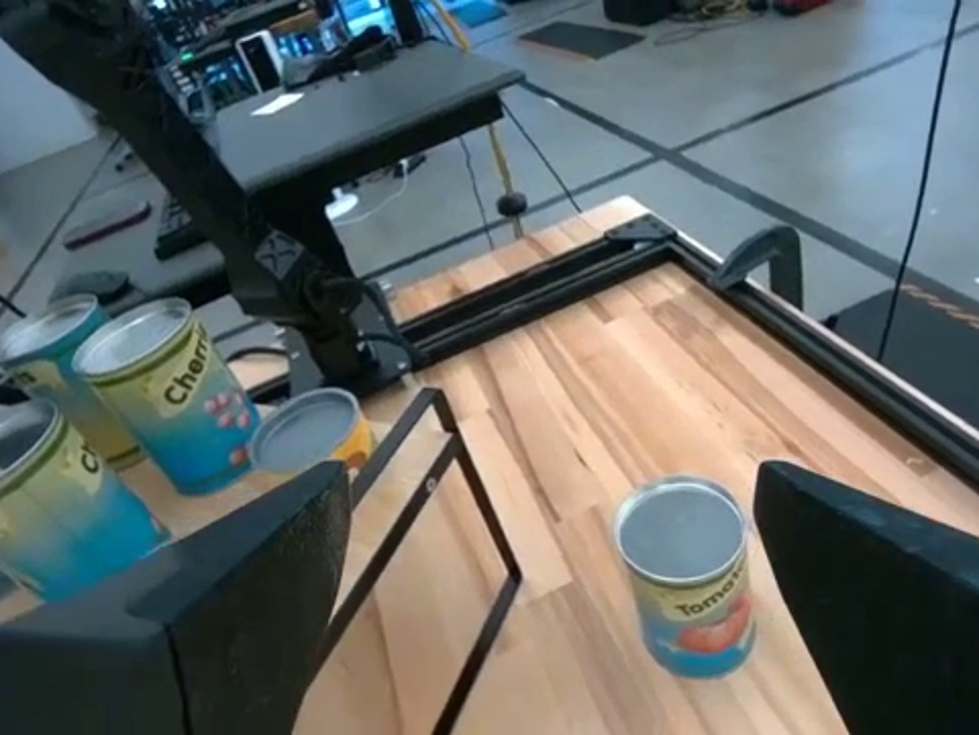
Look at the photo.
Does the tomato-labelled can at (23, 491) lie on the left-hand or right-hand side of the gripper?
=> That's left.
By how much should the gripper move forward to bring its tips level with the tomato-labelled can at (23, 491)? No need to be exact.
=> About 16 centimeters, forward only.
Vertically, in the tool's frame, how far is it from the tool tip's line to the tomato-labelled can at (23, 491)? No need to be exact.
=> Looks like 10 centimeters down.
